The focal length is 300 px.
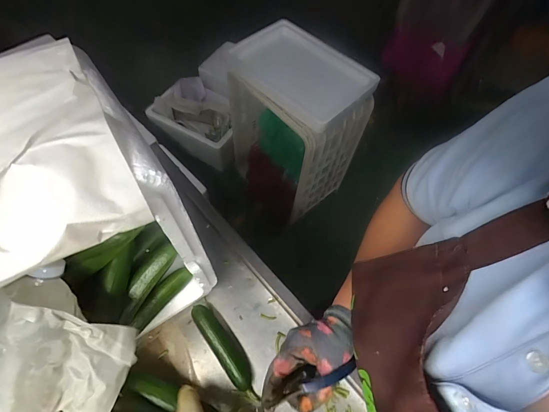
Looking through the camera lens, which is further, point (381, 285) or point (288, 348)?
point (288, 348)

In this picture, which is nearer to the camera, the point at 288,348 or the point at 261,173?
the point at 288,348

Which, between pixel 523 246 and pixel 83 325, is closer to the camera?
pixel 523 246

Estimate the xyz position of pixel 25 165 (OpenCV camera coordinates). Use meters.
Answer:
(-0.163, -0.026, 0.199)

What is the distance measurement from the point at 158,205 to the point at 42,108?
117mm

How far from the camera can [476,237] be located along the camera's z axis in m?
0.220

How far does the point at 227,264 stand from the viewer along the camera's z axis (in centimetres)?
48.8

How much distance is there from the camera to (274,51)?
3.313 ft

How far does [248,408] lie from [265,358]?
0.208 ft

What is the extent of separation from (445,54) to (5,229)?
208.7 centimetres

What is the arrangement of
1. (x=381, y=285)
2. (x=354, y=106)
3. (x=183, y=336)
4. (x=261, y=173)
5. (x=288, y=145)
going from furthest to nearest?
(x=261, y=173)
(x=288, y=145)
(x=354, y=106)
(x=183, y=336)
(x=381, y=285)

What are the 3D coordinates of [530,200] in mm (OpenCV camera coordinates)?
(167, -4, 198)

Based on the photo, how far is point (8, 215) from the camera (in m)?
0.187

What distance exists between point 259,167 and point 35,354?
3.946 feet

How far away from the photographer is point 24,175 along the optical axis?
0.197 meters

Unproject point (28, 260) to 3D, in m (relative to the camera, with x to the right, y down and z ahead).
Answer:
(-0.149, 0.033, 0.185)

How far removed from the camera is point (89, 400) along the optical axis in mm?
300

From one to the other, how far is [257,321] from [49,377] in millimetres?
250

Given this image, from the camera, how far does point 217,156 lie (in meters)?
1.442

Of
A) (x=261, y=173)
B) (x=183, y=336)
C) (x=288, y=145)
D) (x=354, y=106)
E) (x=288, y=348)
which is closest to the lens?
(x=288, y=348)

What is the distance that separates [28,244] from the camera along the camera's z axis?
0.187 metres

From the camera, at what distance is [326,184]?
1328 mm

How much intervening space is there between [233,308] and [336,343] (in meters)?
0.179
